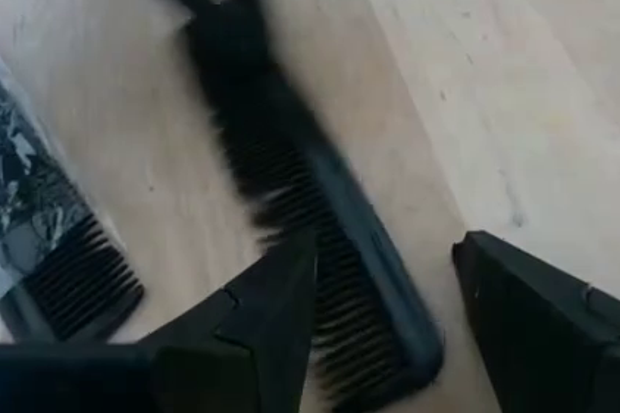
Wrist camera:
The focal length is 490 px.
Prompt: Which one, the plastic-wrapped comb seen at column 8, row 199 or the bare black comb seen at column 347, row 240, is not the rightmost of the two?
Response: The plastic-wrapped comb.

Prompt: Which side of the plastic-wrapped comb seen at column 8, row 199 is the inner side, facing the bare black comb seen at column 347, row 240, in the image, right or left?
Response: Right.

